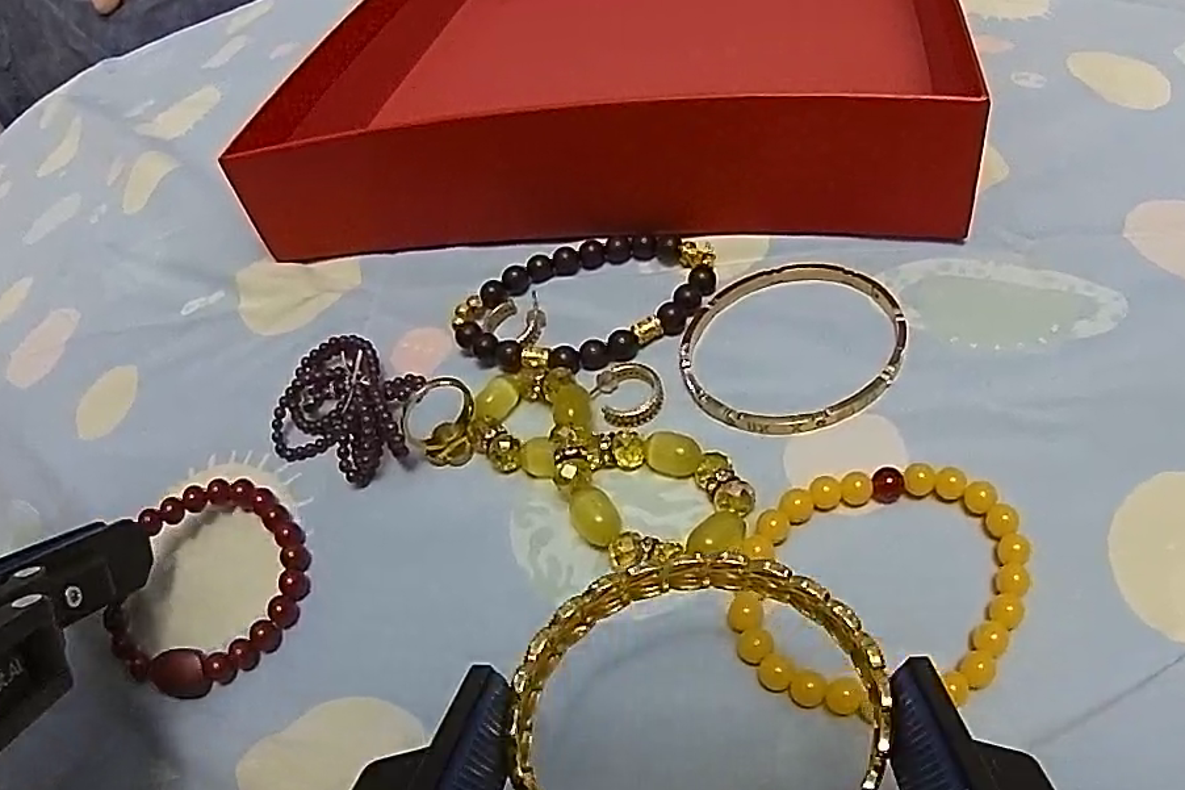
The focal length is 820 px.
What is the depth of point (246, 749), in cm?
16.7
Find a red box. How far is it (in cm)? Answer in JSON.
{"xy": [728, 51], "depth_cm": 30.5}
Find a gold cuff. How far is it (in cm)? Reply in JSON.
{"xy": [794, 271], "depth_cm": 22.7}
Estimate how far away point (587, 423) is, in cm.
19.6
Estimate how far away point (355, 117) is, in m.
0.30
